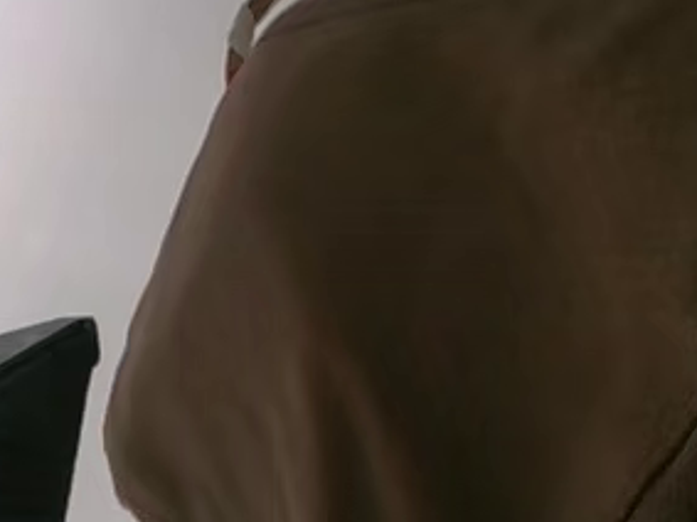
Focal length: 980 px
What's the distance from my viewpoint to the point at (67, 483)? (Unit: centimetres)
Answer: 9.7 cm.
Estimate the camera's range to the point at (6, 412). (Unit: centimetres)
Answer: 7.9 cm.
Which of the two, the point at (567, 441) or the point at (486, 161), is further from the camera?
Answer: The point at (486, 161).
What's the depth of the point at (690, 235) in this frame? (Unit: centimetres)
Answer: 8.8 cm.
